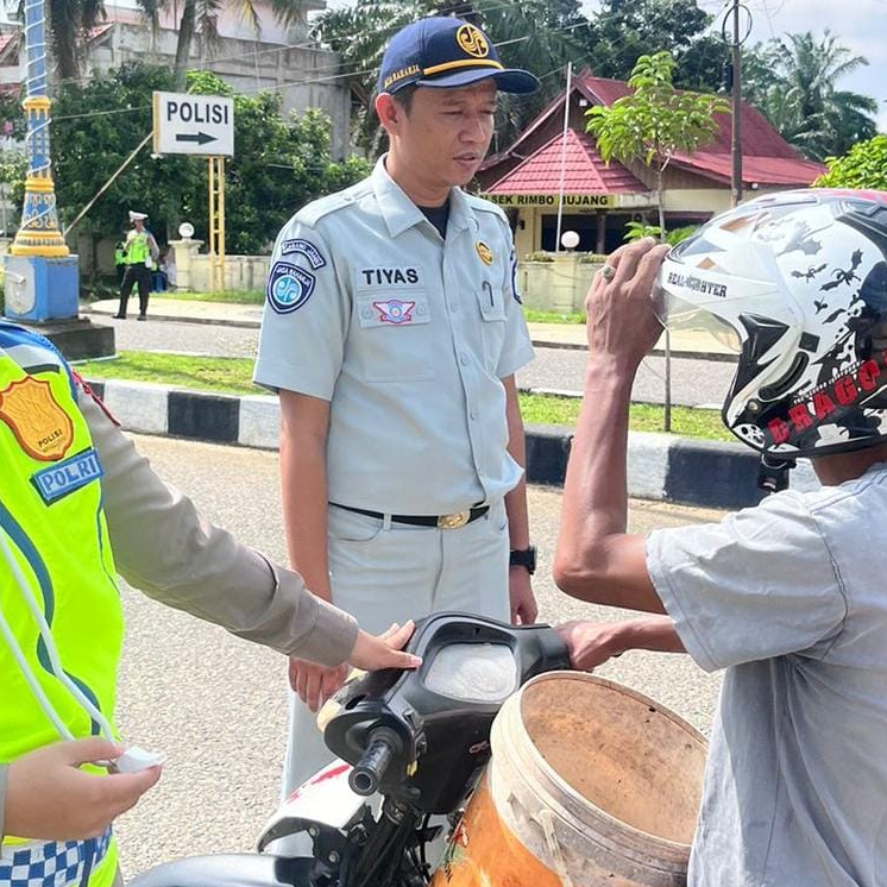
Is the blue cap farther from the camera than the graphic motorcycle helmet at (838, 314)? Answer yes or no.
Yes.
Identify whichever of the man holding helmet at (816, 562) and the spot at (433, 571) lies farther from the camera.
The spot at (433, 571).
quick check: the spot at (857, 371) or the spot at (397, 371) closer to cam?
The spot at (857, 371).
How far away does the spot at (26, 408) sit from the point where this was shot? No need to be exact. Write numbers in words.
Seven feet.
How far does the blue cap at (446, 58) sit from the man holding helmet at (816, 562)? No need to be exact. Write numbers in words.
Five feet.
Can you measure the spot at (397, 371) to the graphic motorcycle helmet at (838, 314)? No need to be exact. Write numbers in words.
Four feet.
